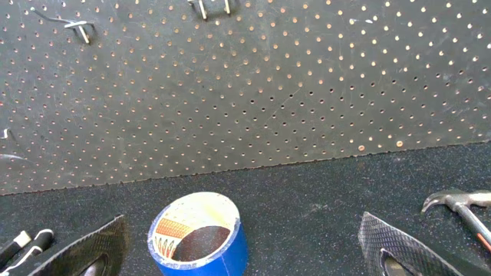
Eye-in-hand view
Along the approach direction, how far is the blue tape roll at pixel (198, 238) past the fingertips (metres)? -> About 0.121 m.
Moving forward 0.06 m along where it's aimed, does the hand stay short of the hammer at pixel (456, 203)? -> Yes.
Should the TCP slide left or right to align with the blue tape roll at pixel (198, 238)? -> Left.
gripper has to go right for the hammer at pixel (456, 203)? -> Yes.
